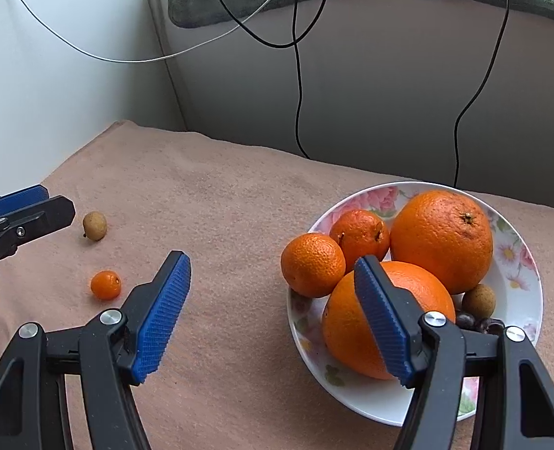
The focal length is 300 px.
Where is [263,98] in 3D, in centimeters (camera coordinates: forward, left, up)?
(43.2, 2.0, 19.2)

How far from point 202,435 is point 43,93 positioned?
0.428 metres

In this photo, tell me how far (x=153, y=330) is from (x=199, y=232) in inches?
7.25

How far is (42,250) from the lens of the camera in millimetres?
264

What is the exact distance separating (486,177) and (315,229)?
0.321 metres

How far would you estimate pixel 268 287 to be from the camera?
0.219 meters

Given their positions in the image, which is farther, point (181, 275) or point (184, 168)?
point (184, 168)

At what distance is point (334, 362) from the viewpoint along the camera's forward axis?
15.5 cm

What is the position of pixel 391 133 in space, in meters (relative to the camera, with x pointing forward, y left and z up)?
(0.379, -0.159, 0.121)

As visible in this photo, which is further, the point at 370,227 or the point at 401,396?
the point at 370,227

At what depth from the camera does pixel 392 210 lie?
224mm

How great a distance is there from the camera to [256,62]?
39.0 centimetres

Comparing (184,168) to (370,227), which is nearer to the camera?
(370,227)

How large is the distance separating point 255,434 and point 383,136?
0.379 metres

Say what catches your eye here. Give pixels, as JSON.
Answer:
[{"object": "plate", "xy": [522, 278]}]

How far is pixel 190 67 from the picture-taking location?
0.455 m

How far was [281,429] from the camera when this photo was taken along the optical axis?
0.153m

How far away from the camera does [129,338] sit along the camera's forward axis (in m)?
0.072
